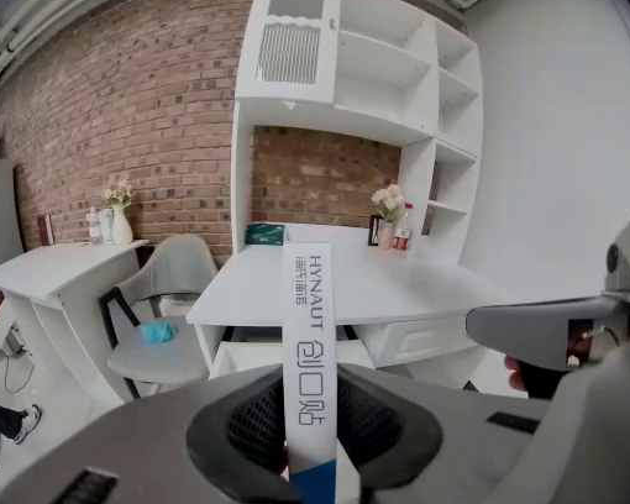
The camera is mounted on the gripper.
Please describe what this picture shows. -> A gripper holds a narrow white box with printed lettering in front of a white desk with shelves, in a room with a brick wall, a grey chair and vases of flowers.
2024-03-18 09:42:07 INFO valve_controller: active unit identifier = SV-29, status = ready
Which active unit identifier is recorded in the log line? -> The active unit identifier recorded is SV-29.
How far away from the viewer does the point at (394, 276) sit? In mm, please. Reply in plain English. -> Around 559 mm.
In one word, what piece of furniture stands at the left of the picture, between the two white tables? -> Chair
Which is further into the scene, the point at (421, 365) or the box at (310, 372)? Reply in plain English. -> The point at (421, 365) is more distant.
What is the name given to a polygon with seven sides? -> A heptagon.
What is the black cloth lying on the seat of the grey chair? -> The cloth is blue, not black.
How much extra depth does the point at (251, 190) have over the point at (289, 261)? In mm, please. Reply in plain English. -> by 765 mm
